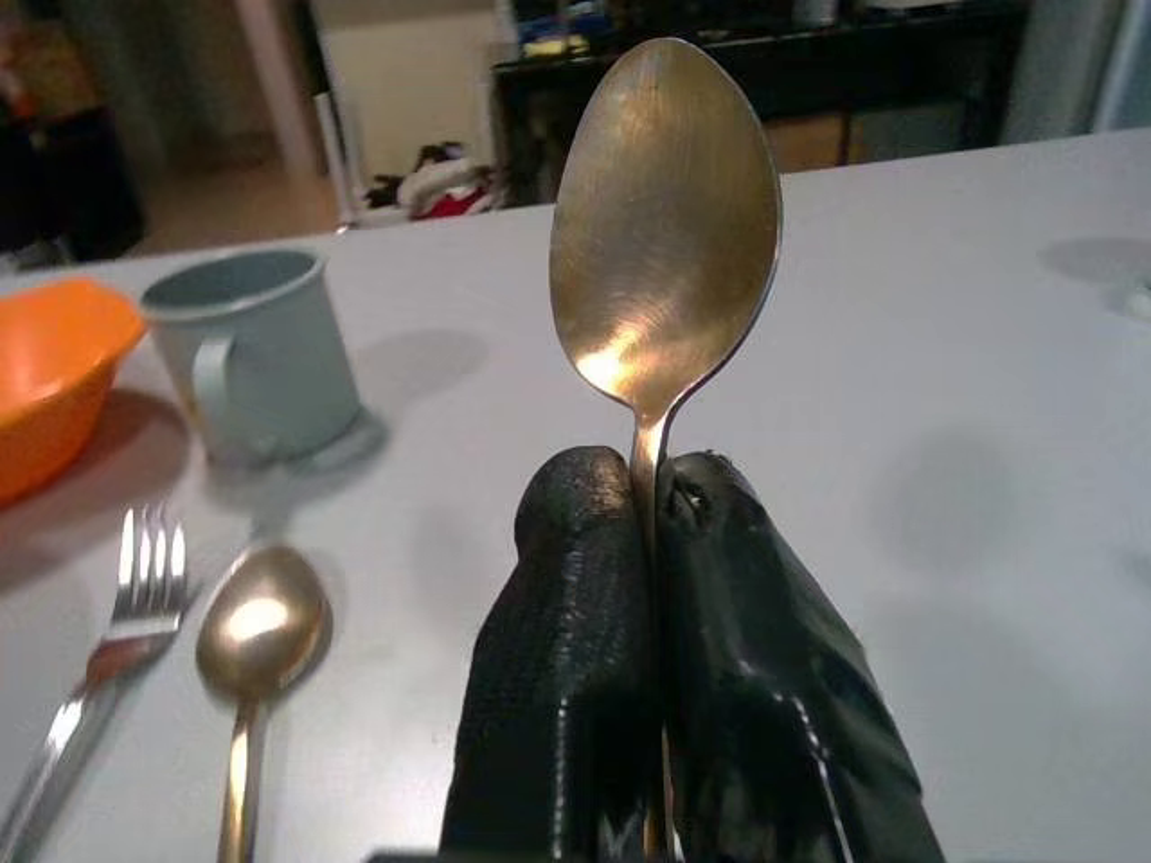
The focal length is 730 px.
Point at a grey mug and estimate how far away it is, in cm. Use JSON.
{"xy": [252, 349], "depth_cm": 30.0}
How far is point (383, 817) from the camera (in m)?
0.188
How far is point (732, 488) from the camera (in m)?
0.086
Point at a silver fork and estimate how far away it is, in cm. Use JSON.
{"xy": [119, 612], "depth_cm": 25.1}
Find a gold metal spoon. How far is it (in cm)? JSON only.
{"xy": [664, 234], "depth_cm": 11.4}
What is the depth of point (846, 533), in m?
0.259
